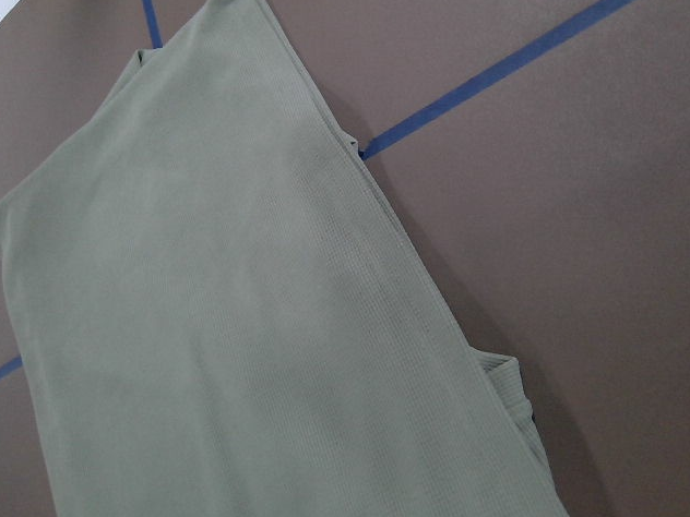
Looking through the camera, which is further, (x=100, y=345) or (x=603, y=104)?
(x=100, y=345)

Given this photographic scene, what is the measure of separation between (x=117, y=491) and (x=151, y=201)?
210 mm

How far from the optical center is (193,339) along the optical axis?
0.339 metres

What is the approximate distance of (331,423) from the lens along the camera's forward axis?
28.1 cm

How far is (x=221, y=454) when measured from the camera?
315 mm

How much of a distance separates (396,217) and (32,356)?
342 millimetres

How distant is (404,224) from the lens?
285 mm

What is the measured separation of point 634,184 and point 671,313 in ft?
0.197

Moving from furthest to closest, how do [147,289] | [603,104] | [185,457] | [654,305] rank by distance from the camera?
[147,289], [185,457], [603,104], [654,305]

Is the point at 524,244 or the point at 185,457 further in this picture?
the point at 185,457

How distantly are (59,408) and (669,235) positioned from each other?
42.6 cm

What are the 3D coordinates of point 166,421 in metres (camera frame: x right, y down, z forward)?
(-0.120, 0.110, 0.340)

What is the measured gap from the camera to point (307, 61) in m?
0.341

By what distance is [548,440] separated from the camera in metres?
0.231

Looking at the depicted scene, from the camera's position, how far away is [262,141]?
1.135 feet

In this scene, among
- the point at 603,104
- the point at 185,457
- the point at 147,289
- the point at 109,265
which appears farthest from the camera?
the point at 109,265

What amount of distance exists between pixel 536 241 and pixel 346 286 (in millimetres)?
105

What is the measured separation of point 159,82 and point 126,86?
0.042m

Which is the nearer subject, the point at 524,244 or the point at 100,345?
the point at 524,244

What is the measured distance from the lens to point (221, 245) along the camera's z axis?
1.123ft

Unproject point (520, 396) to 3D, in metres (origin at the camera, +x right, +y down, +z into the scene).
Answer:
(0.081, 0.064, 0.232)

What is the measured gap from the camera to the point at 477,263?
0.261m

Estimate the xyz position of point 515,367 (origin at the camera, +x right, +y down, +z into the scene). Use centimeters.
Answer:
(8.0, 5.1, 23.7)
